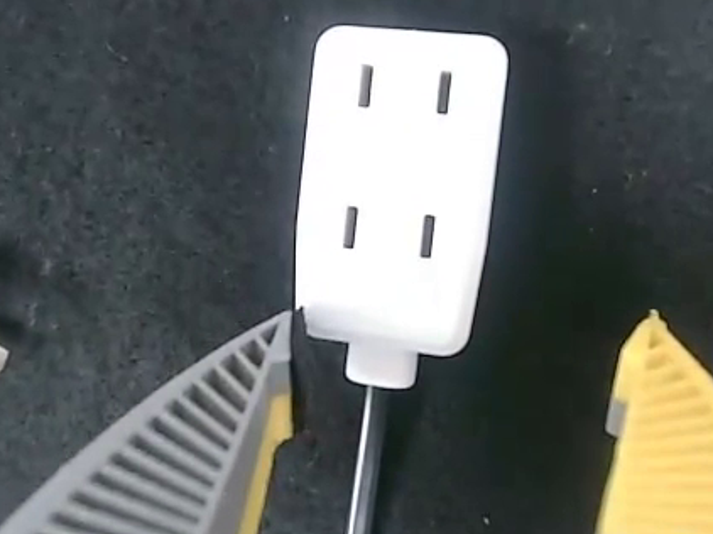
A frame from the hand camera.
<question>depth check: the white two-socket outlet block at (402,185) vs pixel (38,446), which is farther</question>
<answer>pixel (38,446)</answer>
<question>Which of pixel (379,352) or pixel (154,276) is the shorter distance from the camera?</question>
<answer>pixel (379,352)</answer>
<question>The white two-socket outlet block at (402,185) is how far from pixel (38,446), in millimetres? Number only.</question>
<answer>95</answer>
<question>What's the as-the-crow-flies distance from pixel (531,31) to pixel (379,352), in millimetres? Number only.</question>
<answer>62</answer>
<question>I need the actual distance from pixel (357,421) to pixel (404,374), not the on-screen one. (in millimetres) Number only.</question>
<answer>22</answer>
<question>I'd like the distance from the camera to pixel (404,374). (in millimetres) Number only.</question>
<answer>127</answer>
